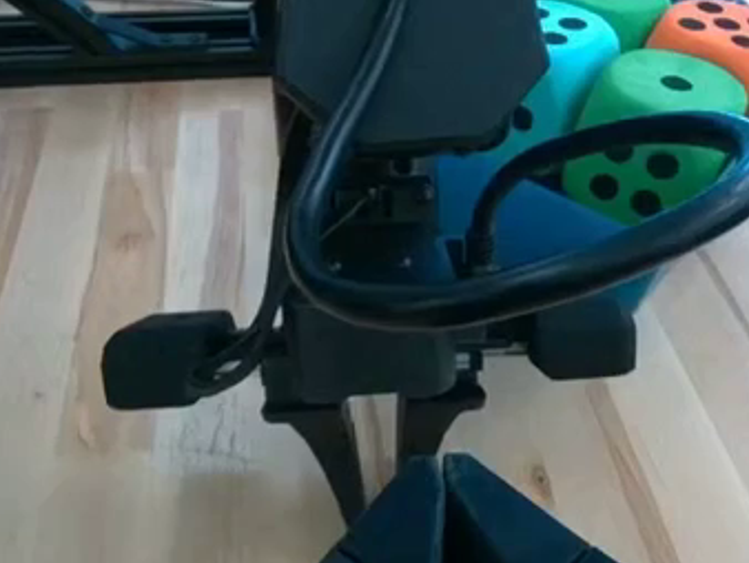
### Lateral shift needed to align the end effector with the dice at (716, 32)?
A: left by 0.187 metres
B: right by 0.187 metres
B: right by 0.187 metres

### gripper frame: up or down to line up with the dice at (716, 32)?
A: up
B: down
A: up

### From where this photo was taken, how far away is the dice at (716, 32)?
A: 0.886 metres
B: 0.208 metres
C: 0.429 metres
C: 0.429 metres

